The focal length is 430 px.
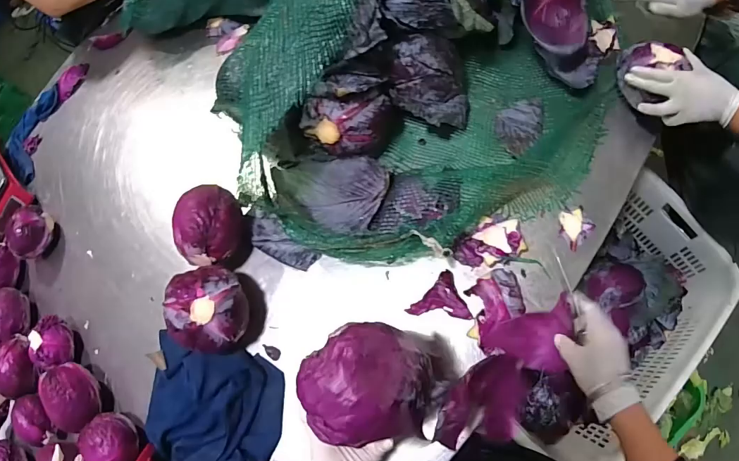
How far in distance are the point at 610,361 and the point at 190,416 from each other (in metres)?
0.545

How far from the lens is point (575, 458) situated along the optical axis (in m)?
0.737

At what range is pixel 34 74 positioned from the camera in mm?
1872

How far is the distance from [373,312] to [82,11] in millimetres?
1081

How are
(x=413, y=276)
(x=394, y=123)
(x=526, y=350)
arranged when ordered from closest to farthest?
(x=526, y=350), (x=413, y=276), (x=394, y=123)

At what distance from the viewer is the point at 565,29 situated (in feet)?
1.943

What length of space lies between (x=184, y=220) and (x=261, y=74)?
0.214m

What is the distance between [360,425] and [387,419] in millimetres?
26

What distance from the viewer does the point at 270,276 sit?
1.988 feet

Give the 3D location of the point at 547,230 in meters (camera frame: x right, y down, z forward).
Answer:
(0.245, -0.003, 0.564)

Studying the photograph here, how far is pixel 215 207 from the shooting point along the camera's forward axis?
54.9 cm

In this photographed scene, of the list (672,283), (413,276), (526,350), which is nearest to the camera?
(526,350)

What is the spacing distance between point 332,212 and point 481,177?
0.211 meters

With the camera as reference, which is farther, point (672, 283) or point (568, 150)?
point (672, 283)

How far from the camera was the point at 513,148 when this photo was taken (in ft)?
1.955

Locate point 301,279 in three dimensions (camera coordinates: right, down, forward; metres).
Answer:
(-0.094, 0.068, 0.598)

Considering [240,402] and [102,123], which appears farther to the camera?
[102,123]

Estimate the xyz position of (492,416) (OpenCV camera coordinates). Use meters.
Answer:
(0.155, 0.231, 0.491)

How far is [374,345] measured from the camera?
15.15 inches

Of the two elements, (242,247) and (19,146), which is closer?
(242,247)

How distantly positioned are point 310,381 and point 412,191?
0.299 meters

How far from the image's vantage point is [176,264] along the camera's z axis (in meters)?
0.638

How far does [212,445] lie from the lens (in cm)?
51.3
